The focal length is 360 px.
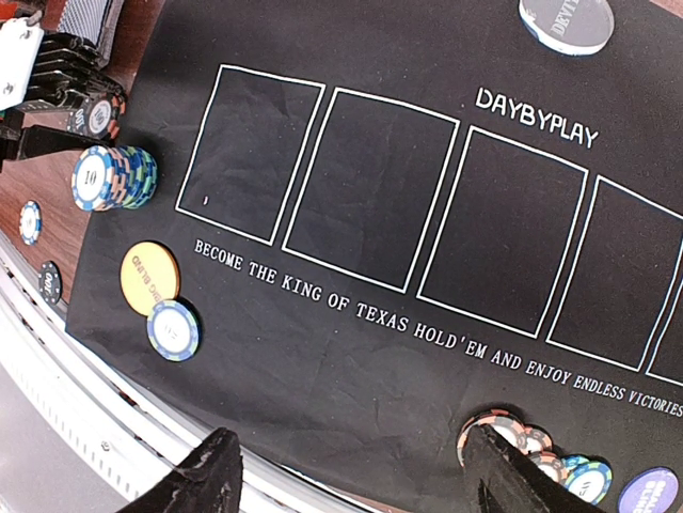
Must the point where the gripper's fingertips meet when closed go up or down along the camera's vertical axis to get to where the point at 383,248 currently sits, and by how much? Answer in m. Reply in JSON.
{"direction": "up", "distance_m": 0.057}

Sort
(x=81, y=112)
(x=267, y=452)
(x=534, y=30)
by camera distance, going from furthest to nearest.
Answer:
(x=81, y=112) > (x=267, y=452) > (x=534, y=30)

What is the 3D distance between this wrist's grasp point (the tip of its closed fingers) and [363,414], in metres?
0.105

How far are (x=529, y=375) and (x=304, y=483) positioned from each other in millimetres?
156

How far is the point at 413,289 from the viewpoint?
0.608 feet

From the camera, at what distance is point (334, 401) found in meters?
0.193

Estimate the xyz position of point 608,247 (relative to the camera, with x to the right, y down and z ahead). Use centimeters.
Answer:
(14.3, -0.3, 16.3)

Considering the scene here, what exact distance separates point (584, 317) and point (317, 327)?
0.487 ft

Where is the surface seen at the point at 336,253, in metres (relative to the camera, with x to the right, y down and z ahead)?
(-0.005, 0.000, 0.192)

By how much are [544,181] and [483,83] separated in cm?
6.2

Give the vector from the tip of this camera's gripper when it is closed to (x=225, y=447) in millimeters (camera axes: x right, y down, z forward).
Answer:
(-32, -6, -13)

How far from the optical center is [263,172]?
19.8 cm

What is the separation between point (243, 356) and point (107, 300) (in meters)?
0.113

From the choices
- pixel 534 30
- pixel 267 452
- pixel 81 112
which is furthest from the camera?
pixel 81 112

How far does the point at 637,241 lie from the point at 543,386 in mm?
98

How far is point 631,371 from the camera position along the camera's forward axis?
16.0 centimetres

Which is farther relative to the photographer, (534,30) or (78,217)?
(78,217)

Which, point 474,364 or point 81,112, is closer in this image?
point 474,364

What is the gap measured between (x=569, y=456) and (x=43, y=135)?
37.4 centimetres

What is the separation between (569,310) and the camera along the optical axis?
169 mm

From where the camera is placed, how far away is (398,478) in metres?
0.186

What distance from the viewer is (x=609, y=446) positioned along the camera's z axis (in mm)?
163

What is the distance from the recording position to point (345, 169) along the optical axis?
0.622 feet

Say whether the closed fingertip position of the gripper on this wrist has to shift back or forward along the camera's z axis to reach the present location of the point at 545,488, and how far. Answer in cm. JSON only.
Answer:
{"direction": "back", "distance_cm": 3.6}

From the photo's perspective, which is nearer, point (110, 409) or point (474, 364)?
point (474, 364)

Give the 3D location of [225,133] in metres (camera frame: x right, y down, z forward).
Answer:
(-0.072, -0.072, 0.201)

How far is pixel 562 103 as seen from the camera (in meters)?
0.165
